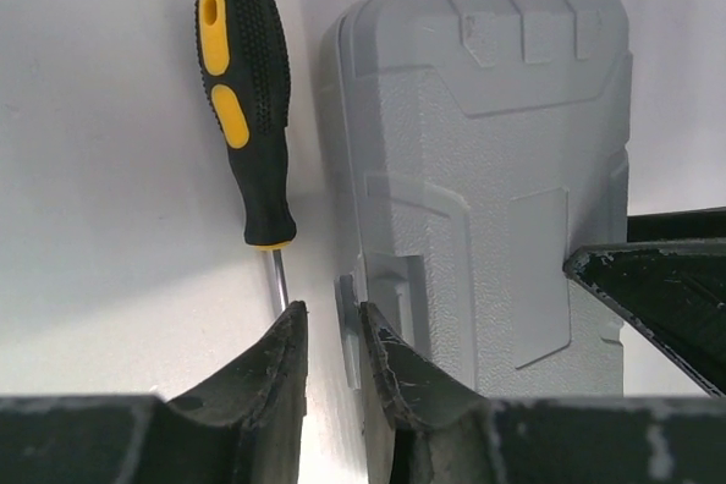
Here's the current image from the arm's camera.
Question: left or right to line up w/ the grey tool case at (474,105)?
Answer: right

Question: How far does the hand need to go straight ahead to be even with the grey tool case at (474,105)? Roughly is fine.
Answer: roughly 2in

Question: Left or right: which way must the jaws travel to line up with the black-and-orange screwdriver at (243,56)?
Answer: left

